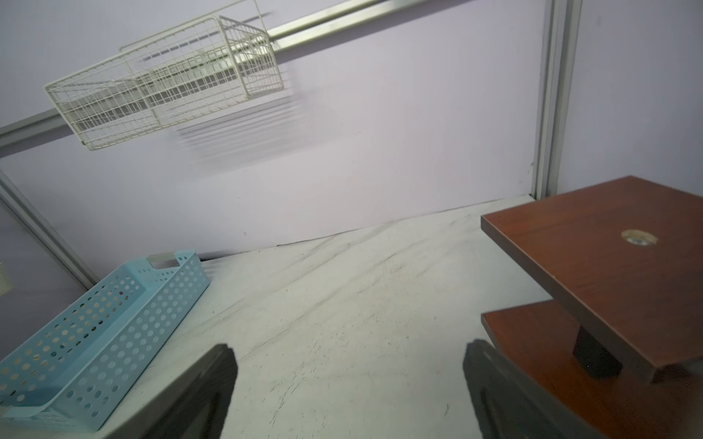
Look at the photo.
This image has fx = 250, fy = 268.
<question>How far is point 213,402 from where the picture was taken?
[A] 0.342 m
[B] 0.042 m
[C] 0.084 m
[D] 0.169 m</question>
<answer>[C] 0.084 m</answer>
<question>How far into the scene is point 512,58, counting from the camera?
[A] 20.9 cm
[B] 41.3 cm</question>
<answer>[B] 41.3 cm</answer>
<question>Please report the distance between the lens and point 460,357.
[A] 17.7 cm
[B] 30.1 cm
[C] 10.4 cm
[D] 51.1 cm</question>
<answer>[B] 30.1 cm</answer>
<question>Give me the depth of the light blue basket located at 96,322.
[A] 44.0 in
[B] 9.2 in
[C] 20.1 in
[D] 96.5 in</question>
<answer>[C] 20.1 in</answer>
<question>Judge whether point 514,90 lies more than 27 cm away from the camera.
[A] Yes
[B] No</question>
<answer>[A] Yes</answer>
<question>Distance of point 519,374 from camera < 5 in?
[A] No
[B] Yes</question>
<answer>[B] Yes</answer>
